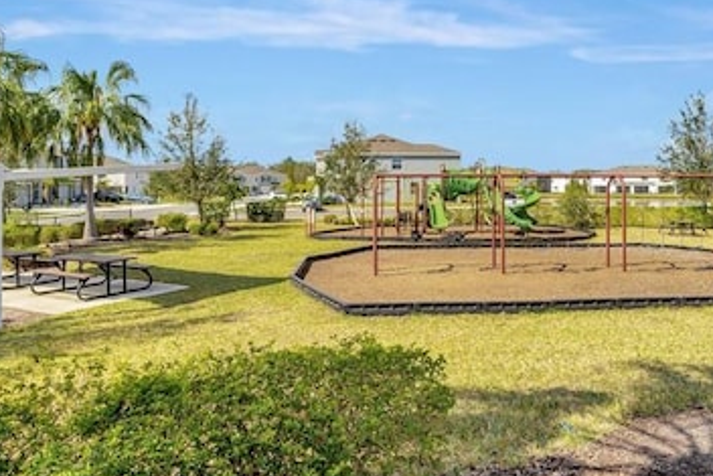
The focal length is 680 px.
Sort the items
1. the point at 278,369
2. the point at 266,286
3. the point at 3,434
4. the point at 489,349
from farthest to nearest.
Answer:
1. the point at 266,286
2. the point at 489,349
3. the point at 278,369
4. the point at 3,434

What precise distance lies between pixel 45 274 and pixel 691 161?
27.5m

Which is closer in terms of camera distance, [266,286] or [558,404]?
[558,404]

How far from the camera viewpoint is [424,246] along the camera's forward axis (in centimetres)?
2107

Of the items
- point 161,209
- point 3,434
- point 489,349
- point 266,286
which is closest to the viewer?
point 3,434

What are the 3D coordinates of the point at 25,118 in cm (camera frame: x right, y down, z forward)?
(-1011, -372, 2175)

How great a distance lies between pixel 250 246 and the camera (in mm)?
23369

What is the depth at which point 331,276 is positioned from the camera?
14959 millimetres

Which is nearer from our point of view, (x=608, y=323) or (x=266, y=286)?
(x=608, y=323)

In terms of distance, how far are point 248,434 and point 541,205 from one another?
96.5 feet

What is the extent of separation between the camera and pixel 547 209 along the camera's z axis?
30385 mm

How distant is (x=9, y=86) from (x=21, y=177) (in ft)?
37.5

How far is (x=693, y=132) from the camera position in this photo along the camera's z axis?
3082 centimetres

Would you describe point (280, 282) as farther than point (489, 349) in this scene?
Yes

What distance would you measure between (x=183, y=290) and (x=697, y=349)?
370 inches

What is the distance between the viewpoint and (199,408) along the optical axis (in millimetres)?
3404

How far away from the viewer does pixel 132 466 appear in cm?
278

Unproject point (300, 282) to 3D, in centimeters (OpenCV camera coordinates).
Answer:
(-103, 83, 1325)

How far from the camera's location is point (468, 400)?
6.32 meters

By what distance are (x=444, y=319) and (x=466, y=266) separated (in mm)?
6307

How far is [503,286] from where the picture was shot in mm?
12878

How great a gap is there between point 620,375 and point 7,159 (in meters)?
20.9

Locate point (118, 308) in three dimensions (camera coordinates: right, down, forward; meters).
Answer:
(-3.93, 1.15, 11.89)
